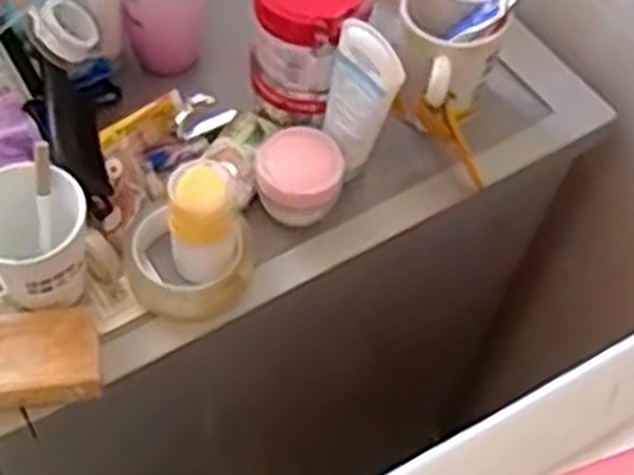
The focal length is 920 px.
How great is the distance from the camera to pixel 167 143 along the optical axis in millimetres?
727

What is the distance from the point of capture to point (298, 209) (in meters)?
0.698

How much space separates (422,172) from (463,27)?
113 mm

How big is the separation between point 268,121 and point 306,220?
0.094 m

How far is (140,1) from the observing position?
72.3 cm

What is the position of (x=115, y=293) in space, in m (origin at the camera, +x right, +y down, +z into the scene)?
(-0.152, 0.042, 0.675)

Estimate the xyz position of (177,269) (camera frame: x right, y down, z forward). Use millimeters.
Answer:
(-107, 24, 689)

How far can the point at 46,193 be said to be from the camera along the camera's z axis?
612mm

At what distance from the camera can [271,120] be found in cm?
74.5

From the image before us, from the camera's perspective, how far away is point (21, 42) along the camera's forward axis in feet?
2.287

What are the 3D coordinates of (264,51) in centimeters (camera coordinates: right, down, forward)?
(-4.2, -14.1, 70.4)

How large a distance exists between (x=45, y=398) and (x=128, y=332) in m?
0.080

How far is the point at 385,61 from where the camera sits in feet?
2.095

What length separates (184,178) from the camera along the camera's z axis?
632 mm

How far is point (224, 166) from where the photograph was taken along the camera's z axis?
688mm

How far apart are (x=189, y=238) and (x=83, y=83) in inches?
7.52
